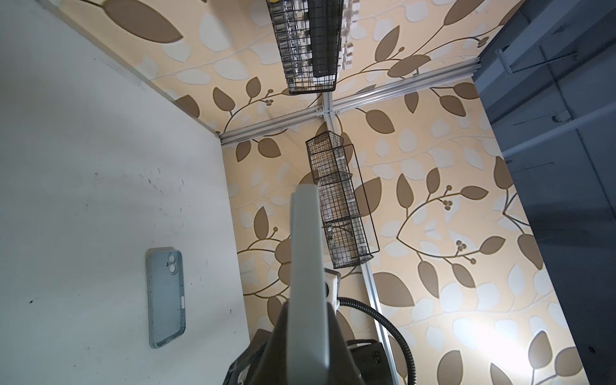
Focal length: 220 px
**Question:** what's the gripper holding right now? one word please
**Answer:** nothing

**Question:** Need depth of the point at x=256, y=181 from the camera.
**Answer:** The point at x=256, y=181 sits about 81.1 centimeters away.

**Question:** The point at x=119, y=154 is how far from the camera?
**Answer:** Somewhere near 37.5 centimeters.

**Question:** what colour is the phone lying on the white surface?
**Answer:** pale blue-grey

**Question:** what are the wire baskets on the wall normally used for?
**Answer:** storing small items

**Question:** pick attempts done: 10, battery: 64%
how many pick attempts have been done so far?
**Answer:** 10 pick attempts have been done so far.

